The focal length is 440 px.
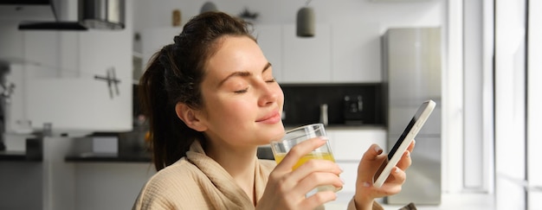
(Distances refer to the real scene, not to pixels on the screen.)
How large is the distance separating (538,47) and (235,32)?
111 inches

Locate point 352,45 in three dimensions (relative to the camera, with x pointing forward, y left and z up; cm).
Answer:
(549, -102, 74)

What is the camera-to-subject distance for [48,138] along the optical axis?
9.70 ft

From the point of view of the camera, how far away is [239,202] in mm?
891

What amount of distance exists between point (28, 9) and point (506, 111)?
3637 mm

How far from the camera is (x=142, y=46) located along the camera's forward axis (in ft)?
18.6

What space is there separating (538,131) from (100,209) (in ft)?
10.6

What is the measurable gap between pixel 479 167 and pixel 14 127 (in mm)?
5178

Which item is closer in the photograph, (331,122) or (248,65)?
(248,65)

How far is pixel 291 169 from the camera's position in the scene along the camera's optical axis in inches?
27.8

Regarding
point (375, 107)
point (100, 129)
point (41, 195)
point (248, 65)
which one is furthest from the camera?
point (375, 107)

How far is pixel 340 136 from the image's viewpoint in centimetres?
524

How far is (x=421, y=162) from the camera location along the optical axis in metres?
5.00

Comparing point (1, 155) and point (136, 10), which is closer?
point (1, 155)

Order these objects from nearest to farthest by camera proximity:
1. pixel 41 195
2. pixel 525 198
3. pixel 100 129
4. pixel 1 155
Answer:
pixel 1 155 → pixel 41 195 → pixel 525 198 → pixel 100 129

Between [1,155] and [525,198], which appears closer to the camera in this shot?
[1,155]

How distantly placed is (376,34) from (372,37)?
59 mm

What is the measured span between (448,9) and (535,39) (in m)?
2.80

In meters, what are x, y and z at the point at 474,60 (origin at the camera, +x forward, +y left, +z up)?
(5.55, -2.57, 0.56)

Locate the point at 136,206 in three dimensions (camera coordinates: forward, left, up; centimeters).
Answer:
(81, 25, -19)

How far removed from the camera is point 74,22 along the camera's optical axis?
2.93m

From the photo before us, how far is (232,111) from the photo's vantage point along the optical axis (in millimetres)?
869

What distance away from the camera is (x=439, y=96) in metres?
4.99
